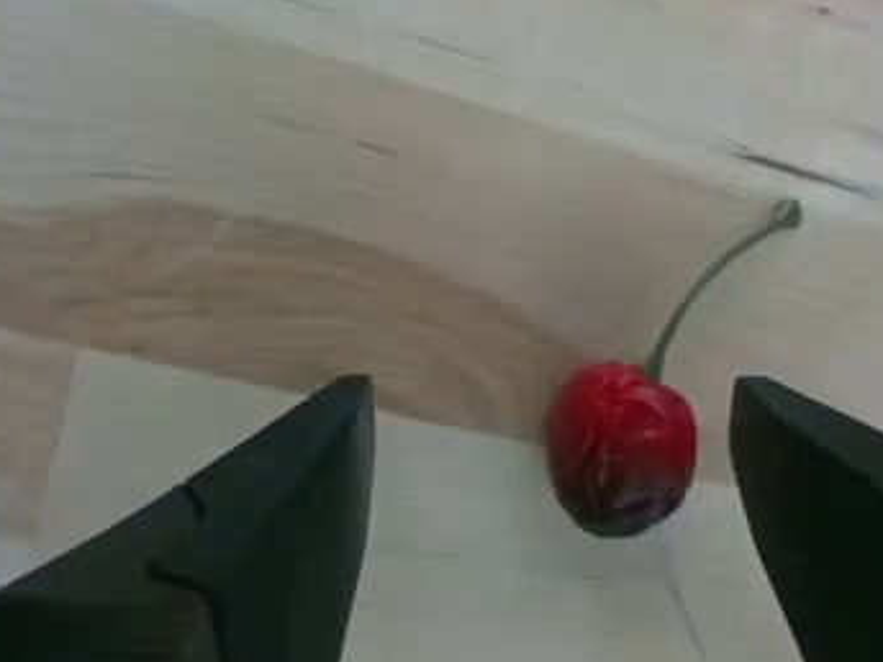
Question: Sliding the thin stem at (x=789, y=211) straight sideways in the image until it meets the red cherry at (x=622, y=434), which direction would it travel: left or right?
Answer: left

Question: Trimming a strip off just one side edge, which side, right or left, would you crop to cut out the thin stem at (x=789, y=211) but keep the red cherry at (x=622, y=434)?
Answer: right

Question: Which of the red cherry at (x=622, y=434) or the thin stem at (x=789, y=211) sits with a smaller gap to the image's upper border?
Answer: the thin stem

